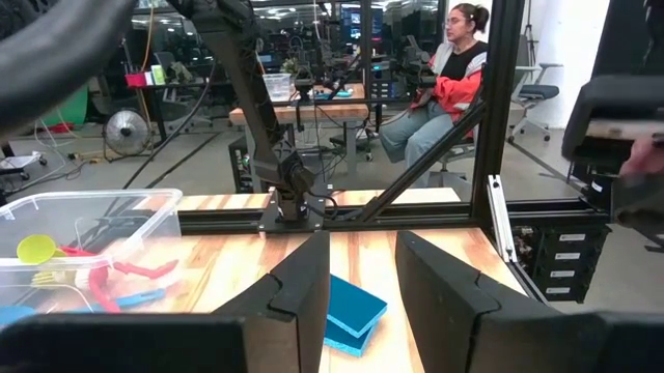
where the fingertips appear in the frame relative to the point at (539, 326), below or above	above
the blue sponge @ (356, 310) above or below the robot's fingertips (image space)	below
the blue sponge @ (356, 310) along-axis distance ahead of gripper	0.25 metres
